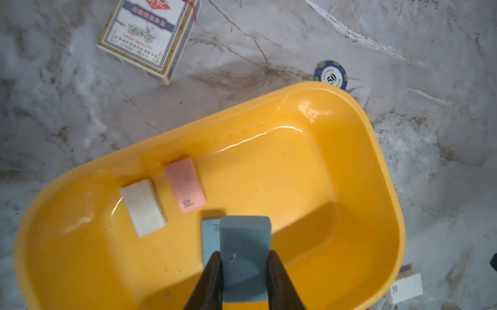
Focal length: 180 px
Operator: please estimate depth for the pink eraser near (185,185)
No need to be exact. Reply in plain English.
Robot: The range from the camera to the pink eraser near (185,185) is 16 centimeters.
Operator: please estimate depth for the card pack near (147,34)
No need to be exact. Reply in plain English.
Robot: The range from the camera to the card pack near (147,34) is 15 centimeters.
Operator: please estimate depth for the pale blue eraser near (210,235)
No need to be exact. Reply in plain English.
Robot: The range from the camera to the pale blue eraser near (210,235) is 16 centimeters.
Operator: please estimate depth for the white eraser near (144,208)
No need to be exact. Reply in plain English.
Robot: The range from the camera to the white eraser near (144,208) is 15 centimeters.
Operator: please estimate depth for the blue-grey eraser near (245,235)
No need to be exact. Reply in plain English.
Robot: The range from the camera to the blue-grey eraser near (245,235) is 8 centimeters.
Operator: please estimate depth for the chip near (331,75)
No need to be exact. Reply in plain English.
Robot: The range from the camera to the chip near (331,75) is 20 centimeters.
